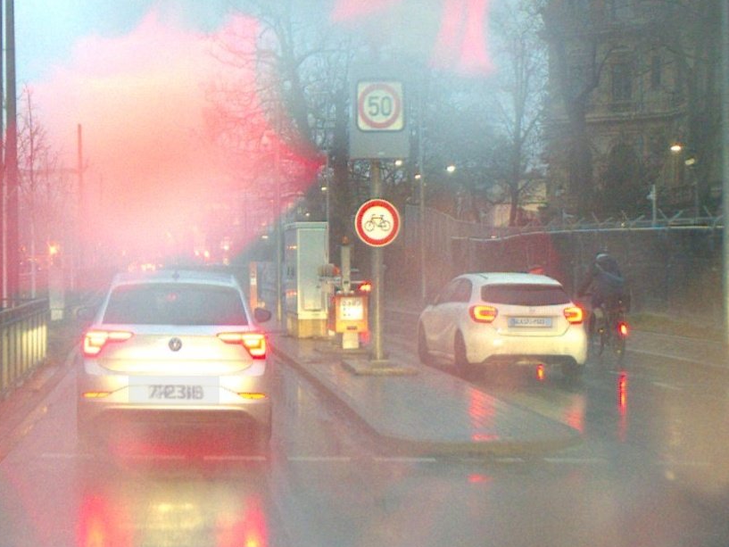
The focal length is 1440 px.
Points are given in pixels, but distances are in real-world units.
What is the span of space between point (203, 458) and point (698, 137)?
6.76 m

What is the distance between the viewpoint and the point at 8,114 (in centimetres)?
3337

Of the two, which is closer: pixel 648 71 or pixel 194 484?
pixel 648 71

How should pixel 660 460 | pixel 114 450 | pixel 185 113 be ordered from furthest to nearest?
pixel 185 113, pixel 114 450, pixel 660 460

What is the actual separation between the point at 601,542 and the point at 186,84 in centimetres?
1403

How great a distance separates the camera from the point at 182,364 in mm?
11571

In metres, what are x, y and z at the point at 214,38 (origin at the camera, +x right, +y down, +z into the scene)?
(-1.97, -2.94, 18.83)

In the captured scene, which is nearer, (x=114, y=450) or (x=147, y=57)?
(x=114, y=450)

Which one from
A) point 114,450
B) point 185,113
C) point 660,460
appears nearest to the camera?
point 660,460

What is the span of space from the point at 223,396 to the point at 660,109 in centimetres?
655

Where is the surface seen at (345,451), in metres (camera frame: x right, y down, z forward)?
(-0.26, 2.25, 19.28)

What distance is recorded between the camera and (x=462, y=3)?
1900cm

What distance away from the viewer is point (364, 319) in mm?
23010

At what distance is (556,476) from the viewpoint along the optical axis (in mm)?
5568

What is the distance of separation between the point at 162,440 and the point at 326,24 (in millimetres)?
8744

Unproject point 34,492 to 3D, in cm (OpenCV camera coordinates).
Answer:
(-261, 165, 1122)

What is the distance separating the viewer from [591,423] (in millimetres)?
5547

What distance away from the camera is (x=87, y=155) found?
11510 mm

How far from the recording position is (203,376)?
1159cm

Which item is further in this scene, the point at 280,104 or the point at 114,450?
the point at 280,104

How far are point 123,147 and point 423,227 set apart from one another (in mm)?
8267

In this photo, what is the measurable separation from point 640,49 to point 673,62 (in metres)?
0.14

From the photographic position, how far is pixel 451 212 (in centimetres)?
1927
